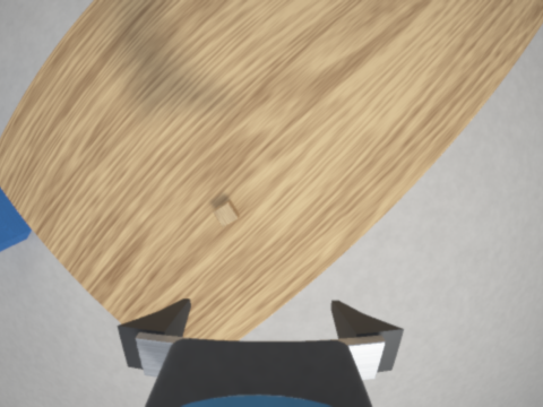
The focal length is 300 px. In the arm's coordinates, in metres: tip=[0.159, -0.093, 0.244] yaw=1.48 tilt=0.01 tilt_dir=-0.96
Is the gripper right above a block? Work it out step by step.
Block: at (226, 213)
Going straight down, the gripper lands at: (263, 202)
Offset right in the picture ~ -0.055 m
Offset up in the picture ~ -0.010 m
Picture right, in the arm's axes = (cos(yaw), sin(yaw)) = (cos(1.48), sin(1.48)) = (0.091, 0.996)
Picture up, in the arm's axes = (-sin(yaw), cos(yaw)) = (-0.996, 0.091)
Move = offset right * picture right + offset up * picture up = -0.055 * (0.091, 0.996) + (-0.010) * (-0.996, 0.091) = (0.005, -0.056) m
Goal = tip + move = (0.159, -0.093) + (0.005, -0.056) = (0.164, -0.149) m
Length of the move = sqrt(0.005**2 + (-0.056)**2) = 0.056 m
Lined up (within 0.02 m)? 0.056 >= 0.02, so no
